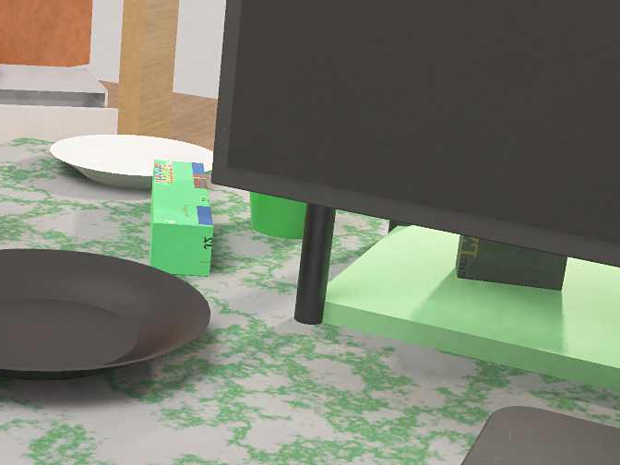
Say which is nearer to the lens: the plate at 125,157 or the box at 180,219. box
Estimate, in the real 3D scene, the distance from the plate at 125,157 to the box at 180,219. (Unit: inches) 13.1
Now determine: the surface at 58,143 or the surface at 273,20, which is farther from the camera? surface at 58,143
